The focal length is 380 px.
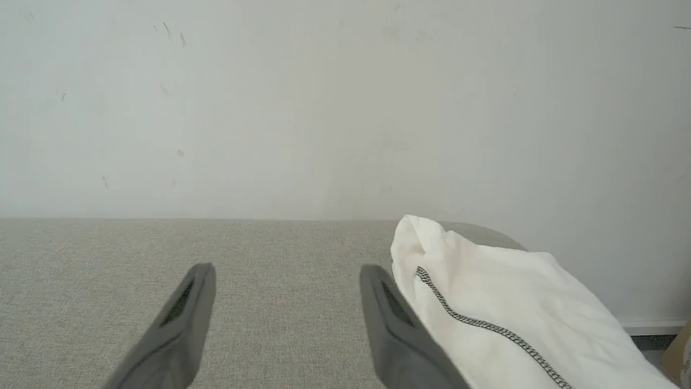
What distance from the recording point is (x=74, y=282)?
29.0 centimetres

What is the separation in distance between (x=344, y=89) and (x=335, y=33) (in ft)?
0.229

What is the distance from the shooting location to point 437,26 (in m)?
0.503

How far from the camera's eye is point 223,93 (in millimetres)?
506

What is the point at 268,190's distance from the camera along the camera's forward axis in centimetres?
57.6

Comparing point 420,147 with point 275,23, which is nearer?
point 275,23

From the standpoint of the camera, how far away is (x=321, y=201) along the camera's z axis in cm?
59.4

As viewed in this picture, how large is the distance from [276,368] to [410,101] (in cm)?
40.7

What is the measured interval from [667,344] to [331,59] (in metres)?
0.842

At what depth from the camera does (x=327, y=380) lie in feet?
0.780

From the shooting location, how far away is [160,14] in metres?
0.455

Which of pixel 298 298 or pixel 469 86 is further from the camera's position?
pixel 469 86

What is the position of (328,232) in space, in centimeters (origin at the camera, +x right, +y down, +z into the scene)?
(-1.9, 4.3, 42.4)

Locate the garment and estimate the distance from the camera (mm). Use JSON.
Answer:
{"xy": [538, 352], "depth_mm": 241}

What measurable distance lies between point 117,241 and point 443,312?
31.5cm

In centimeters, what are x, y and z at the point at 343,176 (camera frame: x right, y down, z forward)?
(-0.5, -2.6, 58.0)

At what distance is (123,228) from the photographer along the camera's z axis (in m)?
0.383

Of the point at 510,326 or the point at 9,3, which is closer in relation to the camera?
the point at 510,326
